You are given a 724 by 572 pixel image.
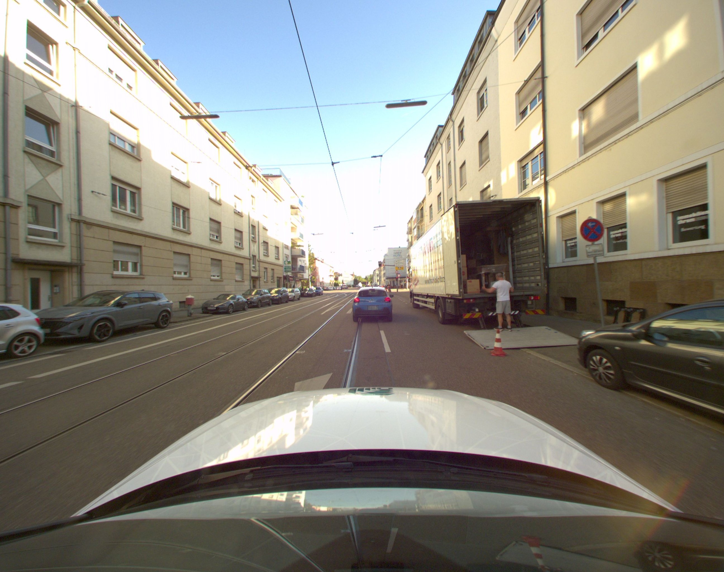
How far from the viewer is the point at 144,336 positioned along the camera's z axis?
9895 millimetres

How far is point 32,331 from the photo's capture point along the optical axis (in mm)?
7118

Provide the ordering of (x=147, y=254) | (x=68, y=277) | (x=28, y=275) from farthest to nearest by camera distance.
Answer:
1. (x=147, y=254)
2. (x=68, y=277)
3. (x=28, y=275)

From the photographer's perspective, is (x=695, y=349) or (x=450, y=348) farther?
(x=450, y=348)

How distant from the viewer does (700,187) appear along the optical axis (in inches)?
240

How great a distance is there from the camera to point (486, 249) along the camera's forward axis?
37.6 feet

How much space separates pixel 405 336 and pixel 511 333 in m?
3.00

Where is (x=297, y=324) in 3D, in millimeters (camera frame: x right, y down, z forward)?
(-2898, 1638, 11197)

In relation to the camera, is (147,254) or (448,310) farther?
(147,254)

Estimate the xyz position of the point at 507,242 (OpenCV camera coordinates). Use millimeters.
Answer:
(4940, -1450, 9520)

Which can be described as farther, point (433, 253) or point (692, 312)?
point (433, 253)

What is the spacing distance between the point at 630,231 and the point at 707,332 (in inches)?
249

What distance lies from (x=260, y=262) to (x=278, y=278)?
755cm

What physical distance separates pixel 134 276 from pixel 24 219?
4.95m

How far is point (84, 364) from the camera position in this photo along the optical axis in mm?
5875

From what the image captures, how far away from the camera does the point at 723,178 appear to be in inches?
219

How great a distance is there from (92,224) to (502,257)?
702 inches

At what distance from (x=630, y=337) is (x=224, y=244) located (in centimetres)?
2640

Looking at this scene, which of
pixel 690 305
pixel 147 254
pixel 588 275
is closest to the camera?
pixel 690 305

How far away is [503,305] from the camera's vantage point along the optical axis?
25.7ft

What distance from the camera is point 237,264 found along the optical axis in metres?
26.6

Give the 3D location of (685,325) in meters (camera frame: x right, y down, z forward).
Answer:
(3.60, 0.46, 3.06)

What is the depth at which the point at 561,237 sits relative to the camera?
34.4 feet
